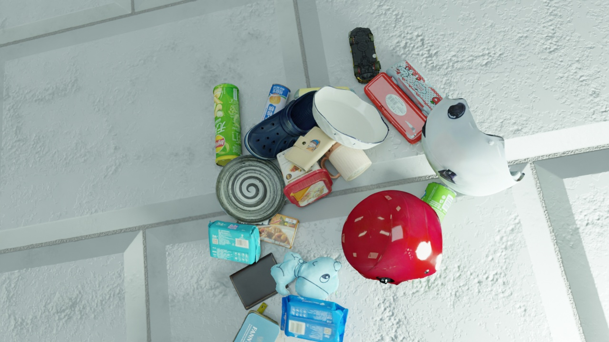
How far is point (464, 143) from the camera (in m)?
0.91
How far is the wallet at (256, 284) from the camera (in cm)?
108.1
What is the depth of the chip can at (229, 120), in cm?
116.5
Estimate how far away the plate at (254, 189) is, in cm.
110.3
